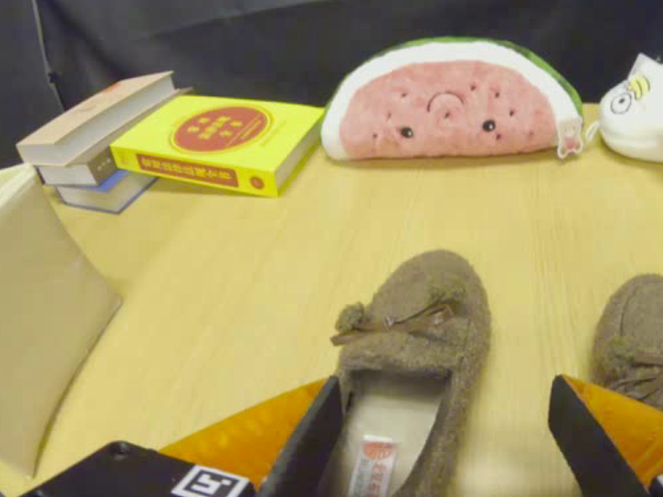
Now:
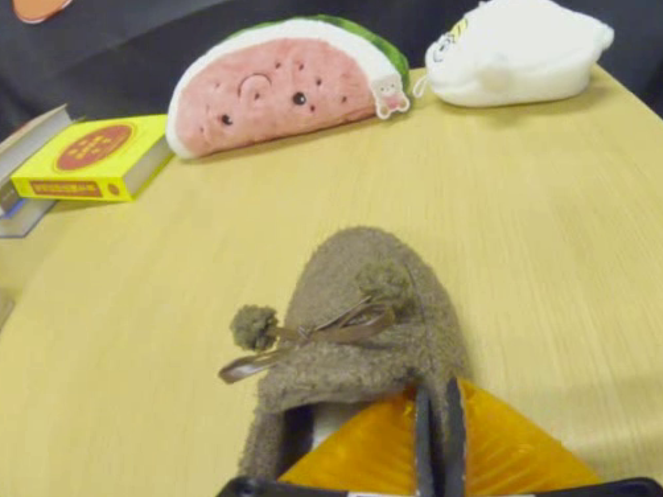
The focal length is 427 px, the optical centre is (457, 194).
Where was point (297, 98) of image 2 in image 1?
[487, 125]
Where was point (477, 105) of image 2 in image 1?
[641, 158]
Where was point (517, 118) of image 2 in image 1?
out of view
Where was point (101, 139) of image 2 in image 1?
[227, 120]
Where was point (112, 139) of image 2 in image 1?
[244, 123]
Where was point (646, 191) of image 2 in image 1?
out of view
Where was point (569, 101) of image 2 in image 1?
out of view
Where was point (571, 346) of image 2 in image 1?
out of view
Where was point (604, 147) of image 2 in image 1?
out of view
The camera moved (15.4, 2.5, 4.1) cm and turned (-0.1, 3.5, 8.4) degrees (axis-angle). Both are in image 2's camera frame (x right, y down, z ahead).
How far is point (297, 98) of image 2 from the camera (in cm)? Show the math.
Match in image 1: (487, 125)
Lens distortion: too large to triangulate
Depth by eye ≈ 40.2 cm
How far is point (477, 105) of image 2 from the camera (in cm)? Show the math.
Match in image 1: (641, 158)
Lens distortion: too large to triangulate
Depth by eye ≈ 40.8 cm
